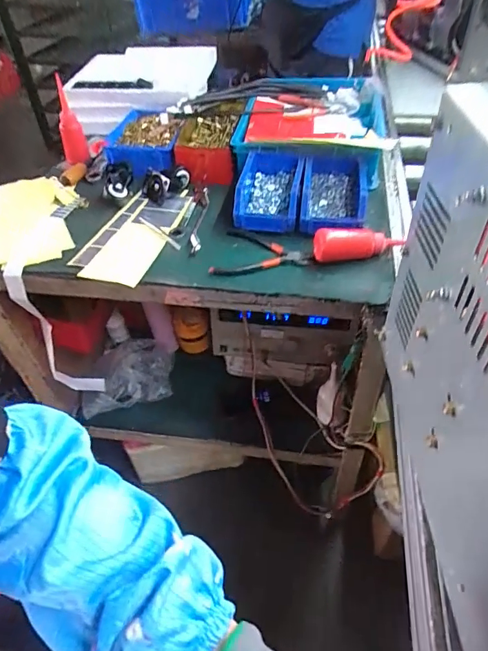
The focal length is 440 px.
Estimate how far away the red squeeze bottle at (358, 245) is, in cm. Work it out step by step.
Edges: (312, 244), (404, 244)
Physical size ~ 13.7 cm
Apparent size = 404 - 312 = 92 px
Depth = focal length * physical size / apparent size = 440 * 13.7 / 92 = 65.5 cm
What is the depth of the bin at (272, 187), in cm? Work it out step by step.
Edges: (272, 151), (261, 232)
Physical size ~ 13.7 cm
Apparent size = sqrt((272 - 261)**2 + (232 - 151)**2) = 82 px
Depth = focal length * physical size / apparent size = 440 * 13.7 / 82 = 73.5 cm
